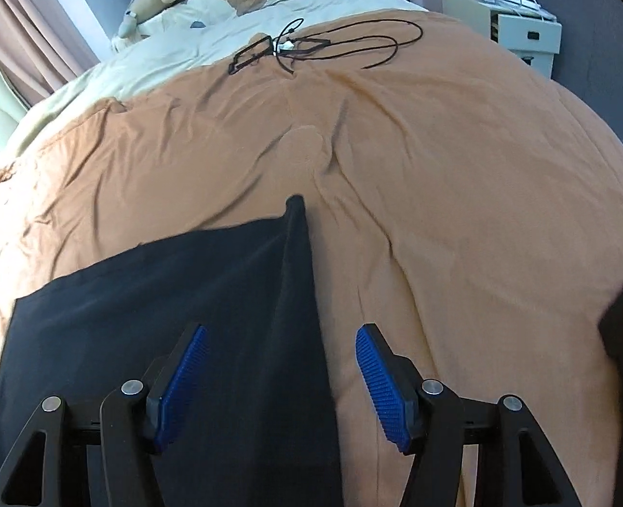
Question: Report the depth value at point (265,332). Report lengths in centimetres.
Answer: I'd estimate 24.1 cm.

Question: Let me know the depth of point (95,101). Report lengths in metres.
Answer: That's 0.621 m.

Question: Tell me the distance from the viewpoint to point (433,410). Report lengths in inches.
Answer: Estimated at 2.7 in.

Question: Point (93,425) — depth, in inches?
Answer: Roughly 2.2 in from the viewpoint.

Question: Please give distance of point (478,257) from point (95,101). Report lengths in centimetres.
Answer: It's about 94.3 cm.

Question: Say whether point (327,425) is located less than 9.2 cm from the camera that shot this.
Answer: no

